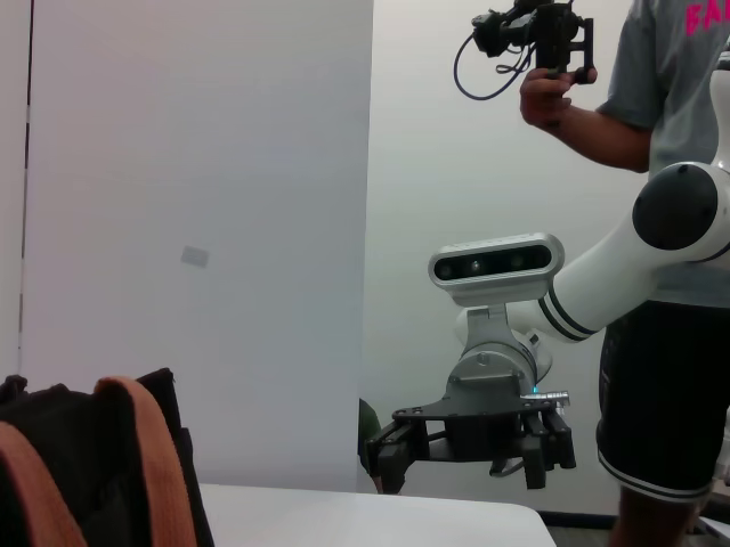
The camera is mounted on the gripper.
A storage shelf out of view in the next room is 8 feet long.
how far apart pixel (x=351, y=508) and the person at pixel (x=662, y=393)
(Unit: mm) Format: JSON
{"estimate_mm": 672}

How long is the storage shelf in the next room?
8 feet

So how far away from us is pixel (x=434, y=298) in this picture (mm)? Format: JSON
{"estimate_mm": 1933}

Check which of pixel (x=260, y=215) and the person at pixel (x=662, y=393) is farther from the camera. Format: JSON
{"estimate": "person at pixel (x=662, y=393)"}

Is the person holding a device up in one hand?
Yes, the person is holding up a black device with a cable.

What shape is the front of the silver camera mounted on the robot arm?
It is a long oval with rounded ends.

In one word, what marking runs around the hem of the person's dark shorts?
Stripes

